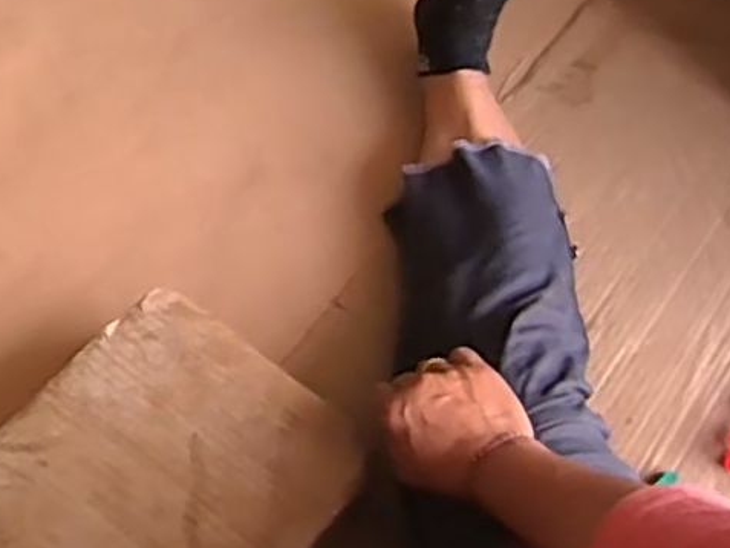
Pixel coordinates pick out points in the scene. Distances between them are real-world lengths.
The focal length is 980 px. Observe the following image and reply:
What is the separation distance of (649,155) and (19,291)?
55.7 cm

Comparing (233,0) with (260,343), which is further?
(233,0)

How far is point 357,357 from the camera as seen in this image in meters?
0.77

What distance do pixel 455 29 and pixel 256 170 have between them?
21.2cm

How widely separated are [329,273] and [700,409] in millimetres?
322

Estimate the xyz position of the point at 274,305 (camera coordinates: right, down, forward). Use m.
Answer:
(-0.074, 0.026, 0.820)

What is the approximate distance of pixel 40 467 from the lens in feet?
2.17

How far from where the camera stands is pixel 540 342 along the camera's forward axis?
66.1 cm

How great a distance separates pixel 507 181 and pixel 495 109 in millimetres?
85

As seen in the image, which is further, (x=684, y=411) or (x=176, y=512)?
(x=684, y=411)

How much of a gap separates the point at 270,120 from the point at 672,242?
1.230ft

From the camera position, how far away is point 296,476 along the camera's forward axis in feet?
2.15

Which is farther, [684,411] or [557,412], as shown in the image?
[684,411]

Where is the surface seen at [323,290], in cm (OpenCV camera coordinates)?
(-3.4, 1.4, 82.6)

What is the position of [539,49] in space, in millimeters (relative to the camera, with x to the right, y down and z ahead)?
(165, -212, 919)

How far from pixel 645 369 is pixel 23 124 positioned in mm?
580

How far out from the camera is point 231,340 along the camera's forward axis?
702 mm

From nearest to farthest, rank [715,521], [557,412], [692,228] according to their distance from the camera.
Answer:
[715,521], [557,412], [692,228]

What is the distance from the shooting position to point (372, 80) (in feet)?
3.01

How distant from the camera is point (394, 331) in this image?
0.78m

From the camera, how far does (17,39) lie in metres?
0.94

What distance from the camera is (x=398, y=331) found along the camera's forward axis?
782 mm

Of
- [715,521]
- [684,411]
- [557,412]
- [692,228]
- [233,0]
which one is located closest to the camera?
[715,521]
